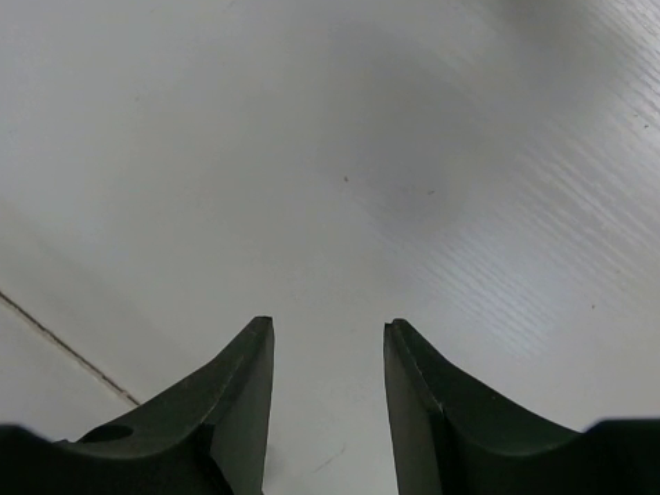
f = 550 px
(1) Need the farther of point x=240, y=340 and point x=4, y=285 from the camera.
a) point x=240, y=340 b) point x=4, y=285
Solution: b
(2) camera to point x=579, y=109 distance pls
a) 427 millimeters b) 214 millimeters c) 850 millimeters d) 108 millimeters
Solution: b
(3) Guess how far point x=552, y=239 is from the lens.
a) 166 millimeters b) 239 millimeters
Solution: b
(4) Of point x=21, y=408 and point x=443, y=40, which is a longer way from the camera?
a) point x=21, y=408 b) point x=443, y=40
Solution: a
